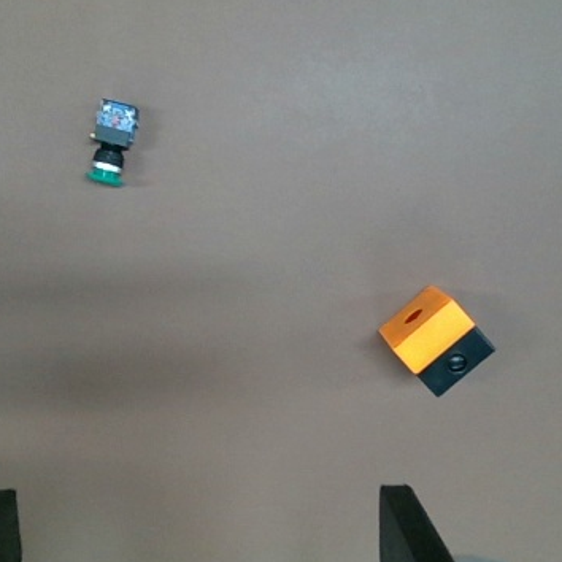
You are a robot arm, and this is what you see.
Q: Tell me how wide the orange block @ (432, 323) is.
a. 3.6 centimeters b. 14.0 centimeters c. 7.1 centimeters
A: c
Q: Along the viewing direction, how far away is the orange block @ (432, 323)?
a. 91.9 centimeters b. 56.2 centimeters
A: b
